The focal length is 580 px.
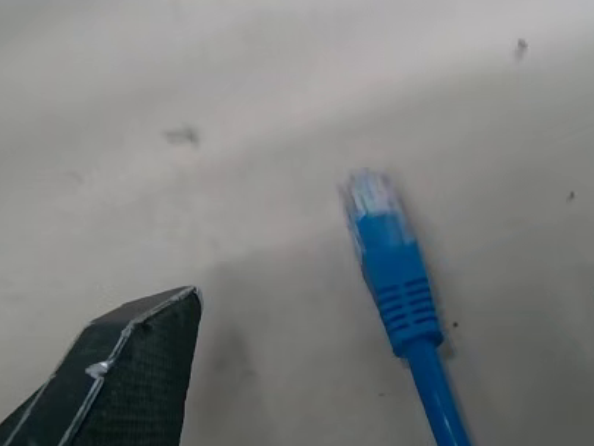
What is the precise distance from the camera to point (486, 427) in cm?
9.2

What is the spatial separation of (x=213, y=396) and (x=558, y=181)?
0.079 m

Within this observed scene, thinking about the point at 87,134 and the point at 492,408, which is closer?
the point at 492,408

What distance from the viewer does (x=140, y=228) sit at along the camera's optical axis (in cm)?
12.6

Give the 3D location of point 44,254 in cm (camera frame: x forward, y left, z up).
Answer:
(12.5, 5.2, -0.7)

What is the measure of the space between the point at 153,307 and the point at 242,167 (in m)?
0.052

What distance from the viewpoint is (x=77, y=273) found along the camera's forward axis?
0.398 feet

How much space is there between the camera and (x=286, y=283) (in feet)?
0.369

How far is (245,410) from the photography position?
101mm

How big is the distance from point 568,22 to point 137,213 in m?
0.114

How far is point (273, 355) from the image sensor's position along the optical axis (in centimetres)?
10.5

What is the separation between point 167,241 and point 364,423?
0.180ft

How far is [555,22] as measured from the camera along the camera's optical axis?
0.142 m

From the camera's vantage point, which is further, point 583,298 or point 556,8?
point 556,8

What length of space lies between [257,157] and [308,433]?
2.43 inches

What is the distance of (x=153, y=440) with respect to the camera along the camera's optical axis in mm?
78

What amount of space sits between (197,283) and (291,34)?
2.93 inches

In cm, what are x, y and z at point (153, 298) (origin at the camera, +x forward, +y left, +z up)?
(9.4, 2.3, -1.2)

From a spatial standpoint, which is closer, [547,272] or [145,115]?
[547,272]

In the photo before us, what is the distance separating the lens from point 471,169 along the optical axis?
0.392ft

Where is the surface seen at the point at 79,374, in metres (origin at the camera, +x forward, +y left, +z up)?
(0.069, 0.025, -0.018)
